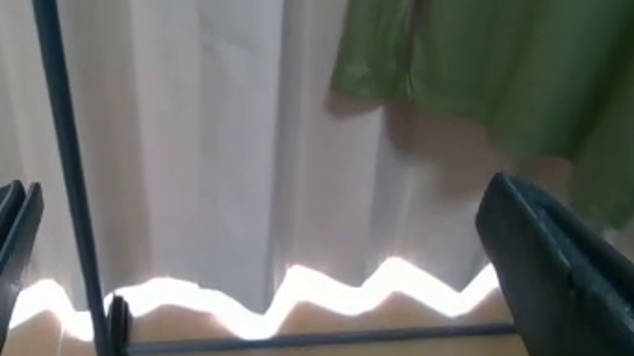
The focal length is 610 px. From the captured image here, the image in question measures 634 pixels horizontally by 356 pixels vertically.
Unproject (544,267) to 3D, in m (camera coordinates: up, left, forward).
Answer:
(-0.020, -0.050, 0.144)

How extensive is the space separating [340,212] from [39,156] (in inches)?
17.89

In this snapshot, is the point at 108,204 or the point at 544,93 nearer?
the point at 544,93

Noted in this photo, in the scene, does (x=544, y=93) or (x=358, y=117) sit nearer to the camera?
(x=544, y=93)

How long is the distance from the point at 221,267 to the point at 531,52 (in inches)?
21.24

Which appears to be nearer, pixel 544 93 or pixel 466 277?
pixel 544 93

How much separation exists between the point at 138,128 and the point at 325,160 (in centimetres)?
27.6

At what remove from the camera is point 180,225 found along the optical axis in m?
0.95

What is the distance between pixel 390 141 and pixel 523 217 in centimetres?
72.9

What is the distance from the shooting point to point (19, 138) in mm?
814

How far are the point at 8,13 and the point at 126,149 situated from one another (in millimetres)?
249

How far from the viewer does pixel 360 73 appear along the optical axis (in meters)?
0.77

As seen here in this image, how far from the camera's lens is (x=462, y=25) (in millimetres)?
699

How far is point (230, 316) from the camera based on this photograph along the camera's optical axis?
0.99 metres

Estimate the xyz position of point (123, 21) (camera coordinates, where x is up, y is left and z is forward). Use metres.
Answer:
(0.202, 0.247, 0.761)

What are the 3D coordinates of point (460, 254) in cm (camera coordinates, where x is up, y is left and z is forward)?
(-12.5, -22.7, 102.3)

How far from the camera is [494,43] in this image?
2.303 feet

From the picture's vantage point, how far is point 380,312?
103.9cm

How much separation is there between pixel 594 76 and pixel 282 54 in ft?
1.05

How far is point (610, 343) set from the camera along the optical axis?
12.1 centimetres

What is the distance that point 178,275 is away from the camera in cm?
101.1
